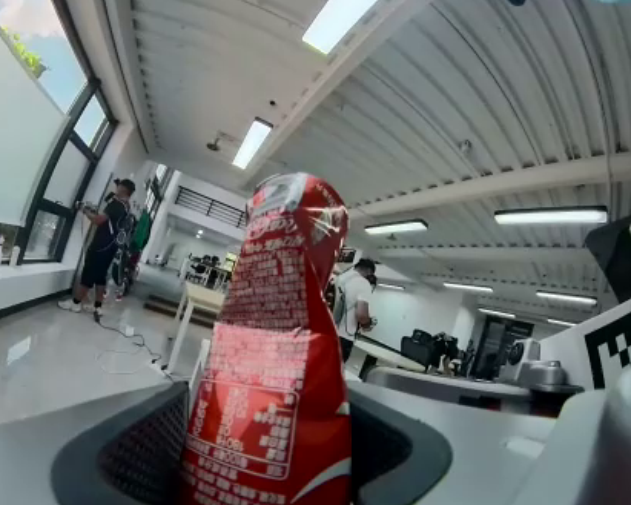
Input: Which of point (163, 300) or point (426, 353) is the shorter distance from the camera?
Output: Point (426, 353).
Input: Could you estimate how far point (68, 402) is from the camera?
Output: Approximately 65 cm.
Input: Under 100 cm from the camera, point (106, 129)? (Y/N)
Output: N.
Input: How far off is point (383, 80) from whoever took this picture?
Output: Approximately 172 cm.
Input: So how far away from us is point (103, 128) in this picture?
Output: Approximately 211 cm.
Input: How far into the scene is point (435, 295), counting from the camera?
Output: Approximately 500 cm.
Input: Next, the distance between point (68, 402) and point (106, 129).
Output: Approximately 334 cm.
Input: Say how far point (383, 80) is from point (103, 128).
Output: Approximately 335 cm.
